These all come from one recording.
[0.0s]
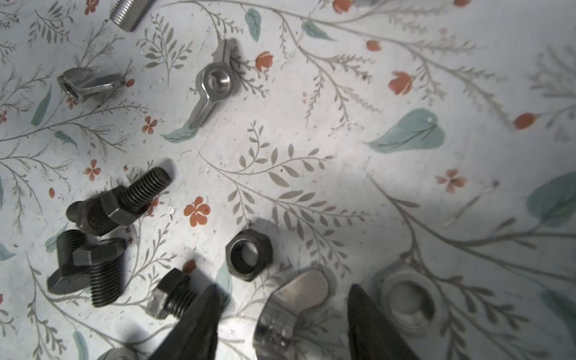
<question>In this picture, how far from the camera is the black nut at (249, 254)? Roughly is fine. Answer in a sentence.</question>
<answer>It's 126 mm away.</answer>
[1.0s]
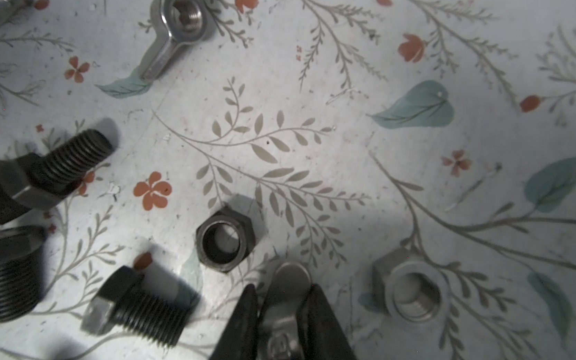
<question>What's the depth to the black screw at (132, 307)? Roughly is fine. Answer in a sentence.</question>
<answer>Its depth is about 90 mm.</answer>
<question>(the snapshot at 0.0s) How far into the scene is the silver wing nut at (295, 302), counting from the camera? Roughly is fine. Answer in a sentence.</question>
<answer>The camera is 112 mm from the silver wing nut at (295, 302).</answer>
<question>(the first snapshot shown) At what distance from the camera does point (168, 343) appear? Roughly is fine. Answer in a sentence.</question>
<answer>I'd estimate 66 mm.</answer>
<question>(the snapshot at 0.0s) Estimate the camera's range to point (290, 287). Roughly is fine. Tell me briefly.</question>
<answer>Maybe 116 mm.</answer>
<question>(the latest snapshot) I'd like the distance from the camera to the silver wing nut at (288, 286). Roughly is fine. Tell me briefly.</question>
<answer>About 92 mm from the camera.</answer>
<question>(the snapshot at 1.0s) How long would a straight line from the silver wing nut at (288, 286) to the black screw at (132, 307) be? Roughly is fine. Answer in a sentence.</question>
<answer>I get 59 mm.</answer>
